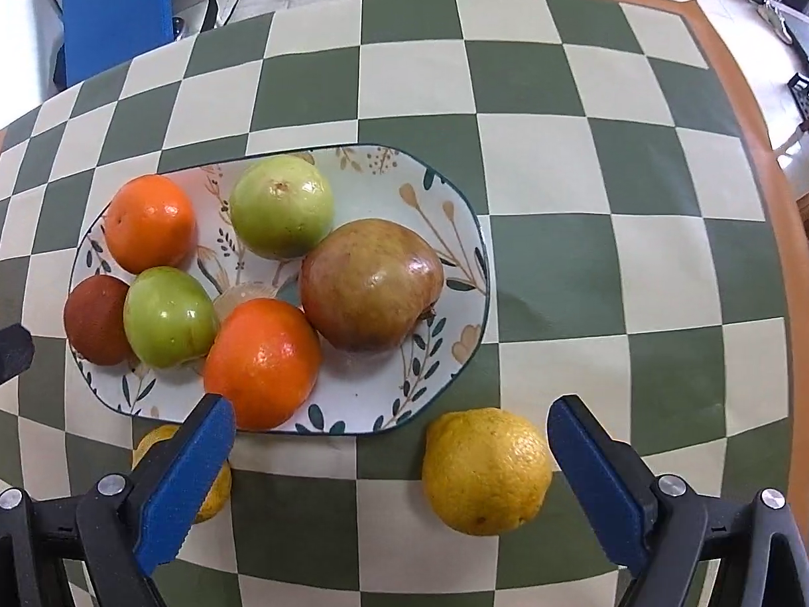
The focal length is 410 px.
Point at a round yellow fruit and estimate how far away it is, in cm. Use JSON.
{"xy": [486, 464], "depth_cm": 15.2}
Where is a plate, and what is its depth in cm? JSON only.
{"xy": [361, 392], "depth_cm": 20.5}
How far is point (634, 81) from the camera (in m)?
0.246
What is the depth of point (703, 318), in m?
0.204
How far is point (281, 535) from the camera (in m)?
0.202
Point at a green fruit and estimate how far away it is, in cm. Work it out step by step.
Location: (284, 200)
Edges: (245, 244), (318, 170)
Size in pixels = √((318 − 245)² + (244 − 170)²) = 104 px
Real size ≈ 5.0 cm
Depth = focal length × real size / size in pixels = 410 × 5.0 / 104 = 19.7 cm
